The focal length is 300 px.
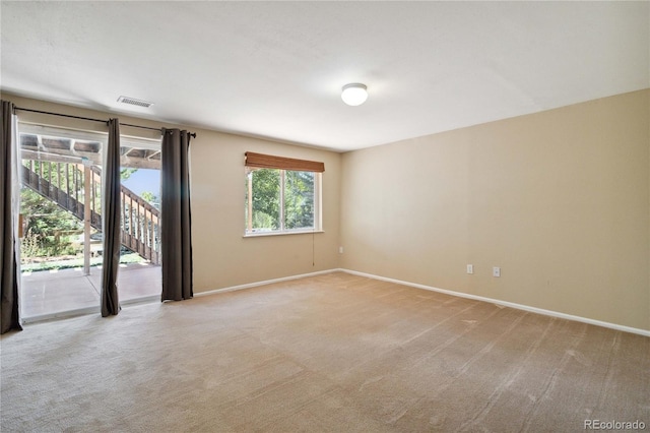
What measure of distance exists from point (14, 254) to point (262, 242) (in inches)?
113

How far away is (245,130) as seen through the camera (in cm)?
451

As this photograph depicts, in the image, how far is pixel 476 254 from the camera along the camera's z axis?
4176 mm

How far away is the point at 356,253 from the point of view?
19.2ft

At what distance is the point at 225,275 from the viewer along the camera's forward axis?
4.61 meters

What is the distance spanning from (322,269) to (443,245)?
236 centimetres

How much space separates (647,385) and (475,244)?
2243 millimetres

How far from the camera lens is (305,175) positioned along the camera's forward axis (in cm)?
581

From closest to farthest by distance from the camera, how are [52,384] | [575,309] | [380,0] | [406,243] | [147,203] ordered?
1. [380,0]
2. [52,384]
3. [575,309]
4. [147,203]
5. [406,243]

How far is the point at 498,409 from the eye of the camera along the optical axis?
1862 mm

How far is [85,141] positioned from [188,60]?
2.25 metres

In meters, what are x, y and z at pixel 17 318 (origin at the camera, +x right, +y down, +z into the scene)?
(-3.16, 1.05, 3.11)

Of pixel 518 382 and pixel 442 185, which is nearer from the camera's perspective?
pixel 518 382

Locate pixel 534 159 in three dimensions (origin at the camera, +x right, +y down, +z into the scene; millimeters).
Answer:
(2522, -690, 3643)

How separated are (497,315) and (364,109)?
2.86m

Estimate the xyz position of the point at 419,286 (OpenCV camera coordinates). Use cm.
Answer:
(150, 110, 479)

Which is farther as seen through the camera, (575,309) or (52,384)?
(575,309)

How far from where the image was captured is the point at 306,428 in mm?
1697

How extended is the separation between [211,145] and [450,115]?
3.32m

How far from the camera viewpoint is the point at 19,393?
202cm

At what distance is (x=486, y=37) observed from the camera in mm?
2076

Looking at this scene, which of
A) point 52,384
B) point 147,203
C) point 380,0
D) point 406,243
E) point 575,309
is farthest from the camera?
point 406,243

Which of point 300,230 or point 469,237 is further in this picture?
point 300,230
